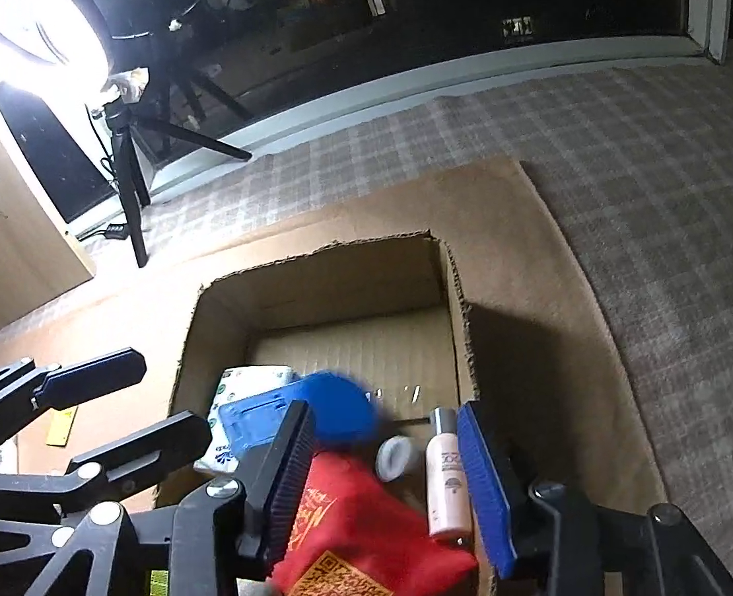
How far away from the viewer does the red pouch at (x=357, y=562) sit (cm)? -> 15.1 cm or so.
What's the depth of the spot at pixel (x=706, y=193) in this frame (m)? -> It's about 0.254 m away.
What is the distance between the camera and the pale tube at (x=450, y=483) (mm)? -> I'd estimate 180 mm.
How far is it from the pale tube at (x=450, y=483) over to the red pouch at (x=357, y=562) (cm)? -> Just about 5.9 cm.
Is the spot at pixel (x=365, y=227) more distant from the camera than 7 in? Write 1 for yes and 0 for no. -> 1
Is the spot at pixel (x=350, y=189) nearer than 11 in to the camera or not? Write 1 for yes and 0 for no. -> 0
